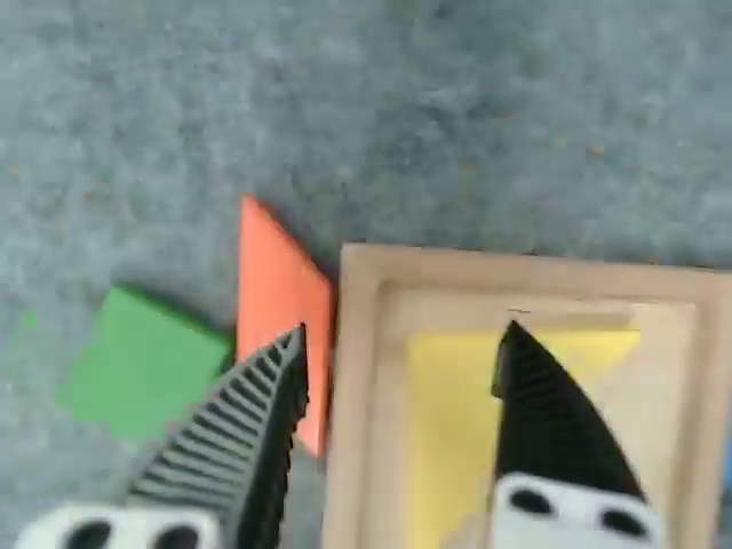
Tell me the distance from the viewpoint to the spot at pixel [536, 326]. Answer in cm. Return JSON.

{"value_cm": 15.7}

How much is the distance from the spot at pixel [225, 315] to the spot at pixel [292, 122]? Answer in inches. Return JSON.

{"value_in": 2.3}

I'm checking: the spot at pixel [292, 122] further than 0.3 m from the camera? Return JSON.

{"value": false}

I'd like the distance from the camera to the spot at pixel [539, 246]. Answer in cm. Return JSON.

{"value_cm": 15.6}

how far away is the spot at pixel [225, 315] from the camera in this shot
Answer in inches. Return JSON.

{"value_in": 5.9}

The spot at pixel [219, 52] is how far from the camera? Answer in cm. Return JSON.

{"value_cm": 14.3}

